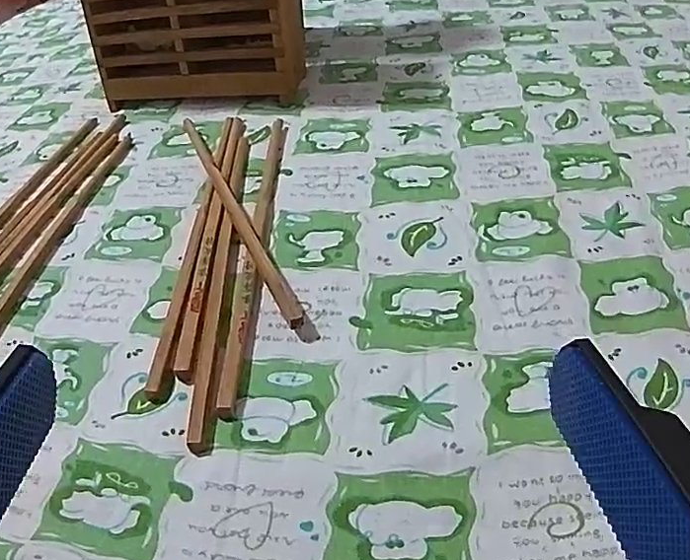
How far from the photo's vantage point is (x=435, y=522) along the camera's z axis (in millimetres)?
176

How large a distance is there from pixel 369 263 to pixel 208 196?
99 mm

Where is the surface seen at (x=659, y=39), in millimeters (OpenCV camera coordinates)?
(259, -182, 415)

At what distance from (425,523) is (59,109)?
1.309ft

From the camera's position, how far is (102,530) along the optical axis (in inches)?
6.92

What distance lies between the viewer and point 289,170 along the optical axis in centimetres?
32.9

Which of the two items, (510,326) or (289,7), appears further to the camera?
(289,7)

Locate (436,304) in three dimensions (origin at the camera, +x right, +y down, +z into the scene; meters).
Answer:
(0.037, 0.010, 0.246)

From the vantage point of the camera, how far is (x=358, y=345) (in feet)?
0.765

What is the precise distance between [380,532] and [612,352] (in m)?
0.109

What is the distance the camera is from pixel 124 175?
34.0 cm

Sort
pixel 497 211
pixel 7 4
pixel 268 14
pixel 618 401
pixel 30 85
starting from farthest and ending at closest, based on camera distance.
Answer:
pixel 7 4
pixel 30 85
pixel 268 14
pixel 497 211
pixel 618 401

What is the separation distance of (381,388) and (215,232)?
0.119 m

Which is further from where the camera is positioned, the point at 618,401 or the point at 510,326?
the point at 510,326

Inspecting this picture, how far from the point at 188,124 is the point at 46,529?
0.272m

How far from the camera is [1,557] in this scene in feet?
0.540

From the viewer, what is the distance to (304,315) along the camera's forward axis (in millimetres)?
247

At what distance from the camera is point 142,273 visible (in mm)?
274

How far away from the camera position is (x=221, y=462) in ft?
0.644

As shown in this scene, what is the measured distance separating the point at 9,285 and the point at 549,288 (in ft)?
0.805

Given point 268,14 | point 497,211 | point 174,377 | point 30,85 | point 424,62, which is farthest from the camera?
point 30,85

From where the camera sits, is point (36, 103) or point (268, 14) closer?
point (268, 14)

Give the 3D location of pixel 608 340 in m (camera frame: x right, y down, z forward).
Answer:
(0.102, 0.026, 0.220)
